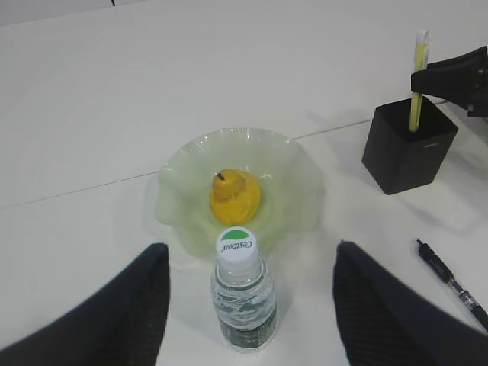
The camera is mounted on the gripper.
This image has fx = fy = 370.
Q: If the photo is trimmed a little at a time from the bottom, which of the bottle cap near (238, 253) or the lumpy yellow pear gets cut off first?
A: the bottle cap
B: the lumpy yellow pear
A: A
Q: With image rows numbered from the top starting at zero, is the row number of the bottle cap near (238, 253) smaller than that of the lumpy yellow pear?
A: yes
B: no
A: B
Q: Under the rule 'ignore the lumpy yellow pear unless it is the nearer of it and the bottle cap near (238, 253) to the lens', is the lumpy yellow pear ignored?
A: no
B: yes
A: B
